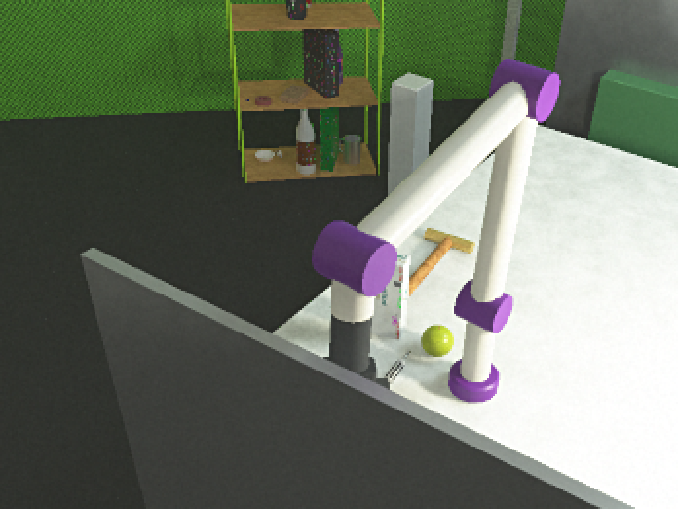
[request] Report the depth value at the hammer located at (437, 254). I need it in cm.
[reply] 166
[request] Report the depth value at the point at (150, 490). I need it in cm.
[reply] 132
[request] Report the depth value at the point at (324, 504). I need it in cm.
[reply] 102
